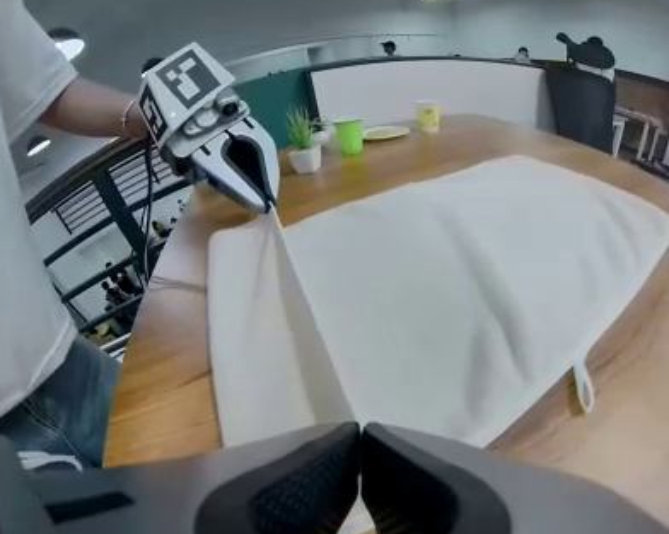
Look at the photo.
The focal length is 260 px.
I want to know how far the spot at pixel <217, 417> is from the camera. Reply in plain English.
159 mm, roughly.
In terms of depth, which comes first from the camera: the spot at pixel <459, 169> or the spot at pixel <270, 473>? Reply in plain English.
The spot at pixel <270, 473> is nearer the lens.
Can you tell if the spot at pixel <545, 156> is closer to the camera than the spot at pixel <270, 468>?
No.
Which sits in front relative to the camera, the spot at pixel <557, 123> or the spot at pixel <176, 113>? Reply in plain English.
The spot at pixel <176, 113>.
